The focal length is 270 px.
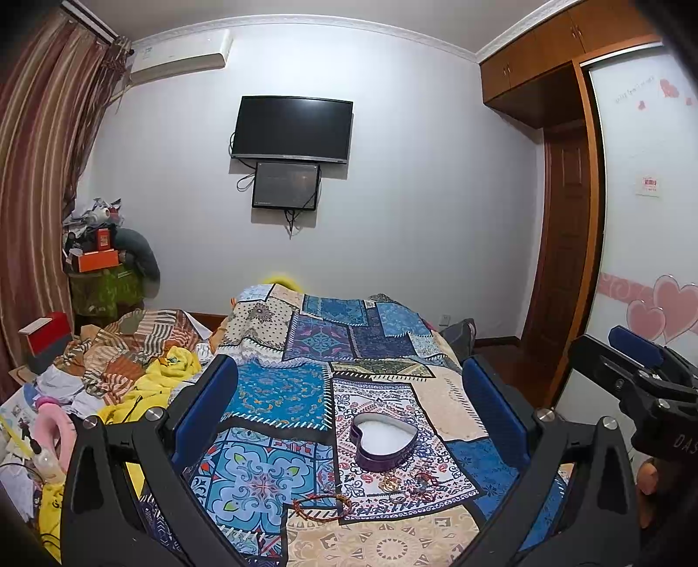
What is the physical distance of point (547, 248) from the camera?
1.778 metres

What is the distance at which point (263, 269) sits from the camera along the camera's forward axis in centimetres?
167.1

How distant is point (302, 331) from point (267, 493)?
0.614 metres

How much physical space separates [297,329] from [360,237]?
1012mm

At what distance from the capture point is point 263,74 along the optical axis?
1.365 metres

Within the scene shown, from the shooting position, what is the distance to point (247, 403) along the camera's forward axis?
0.389 metres

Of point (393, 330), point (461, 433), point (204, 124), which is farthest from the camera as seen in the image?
point (204, 124)

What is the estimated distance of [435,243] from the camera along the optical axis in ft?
5.945

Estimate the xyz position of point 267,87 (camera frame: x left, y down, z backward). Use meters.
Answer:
(0.555, -1.304, -1.395)

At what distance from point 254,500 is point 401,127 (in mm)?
1956

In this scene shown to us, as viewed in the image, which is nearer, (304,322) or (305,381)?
(305,381)

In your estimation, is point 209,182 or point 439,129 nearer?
point 209,182

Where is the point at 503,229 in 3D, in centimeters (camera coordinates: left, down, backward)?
(-123.7, -41.5, -187.4)

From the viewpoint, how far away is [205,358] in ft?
2.408

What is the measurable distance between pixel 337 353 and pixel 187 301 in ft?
4.561

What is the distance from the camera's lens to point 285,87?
55.81 inches

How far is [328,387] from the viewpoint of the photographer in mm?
477

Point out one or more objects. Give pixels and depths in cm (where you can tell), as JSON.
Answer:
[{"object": "cluttered stand", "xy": [105, 279]}, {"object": "TV", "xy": [291, 130], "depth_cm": 143.9}, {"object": "open purple heart-shaped box", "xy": [383, 442], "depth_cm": 33.1}, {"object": "patchwork bedspread", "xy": [279, 395], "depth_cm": 45.0}, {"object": "wardrobe", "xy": [646, 244]}]
